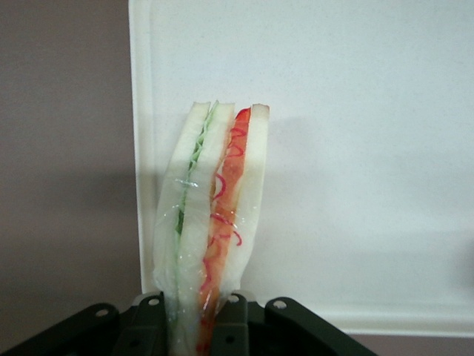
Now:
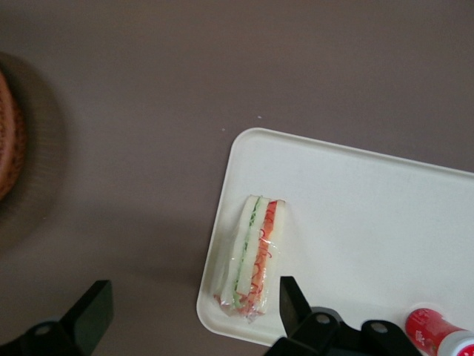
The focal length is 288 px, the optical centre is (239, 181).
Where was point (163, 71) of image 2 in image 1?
out of view
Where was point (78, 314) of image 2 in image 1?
on the gripper
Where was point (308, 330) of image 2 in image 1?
on the gripper
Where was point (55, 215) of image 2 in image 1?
out of view
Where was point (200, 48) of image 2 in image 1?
out of view
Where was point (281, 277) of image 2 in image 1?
on the gripper
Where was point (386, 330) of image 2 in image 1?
on the gripper
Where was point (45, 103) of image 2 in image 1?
out of view
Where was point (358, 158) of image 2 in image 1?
out of view
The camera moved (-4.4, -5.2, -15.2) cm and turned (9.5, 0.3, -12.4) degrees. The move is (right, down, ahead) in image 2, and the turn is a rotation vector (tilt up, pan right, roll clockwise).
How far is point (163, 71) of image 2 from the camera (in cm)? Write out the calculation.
In image 1: out of view, so can't triangulate
Depth: about 38.8 cm
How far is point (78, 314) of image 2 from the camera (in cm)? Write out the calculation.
In image 1: it moves with the camera, so can't triangulate
Depth: about 11.1 cm
